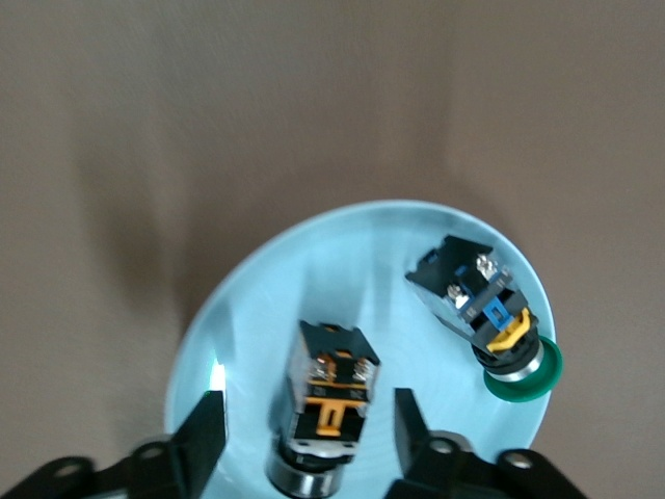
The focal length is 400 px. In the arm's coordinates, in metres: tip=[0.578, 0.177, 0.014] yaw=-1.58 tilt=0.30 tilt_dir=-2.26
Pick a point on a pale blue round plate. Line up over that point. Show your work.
Pale blue round plate: pixel (260, 312)
Going straight down, the gripper lands at: (310, 406)
Error right in the image ≈ -0.016 m
Error up in the image ≈ 0.034 m
Image right, in the arm's axes = (cos(yaw), sin(yaw)) = (cos(-1.58), sin(-1.58)) = (-0.009, -1.000)
Image up, in the arm's axes = (-sin(yaw), cos(yaw)) = (1.000, -0.009)
Move = error right * image right + error up * image up = -0.016 * (-0.009, -1.000) + 0.034 * (1.000, -0.009) = (0.034, 0.016) m
New position = tip + move = (0.578, 0.177) + (0.034, 0.016) = (0.612, 0.193) m
Distance to move = sqrt(0.034^2 + 0.016^2) = 0.038 m
Lined up before moving (within 0.02 m)? 0.038 >= 0.02, so no
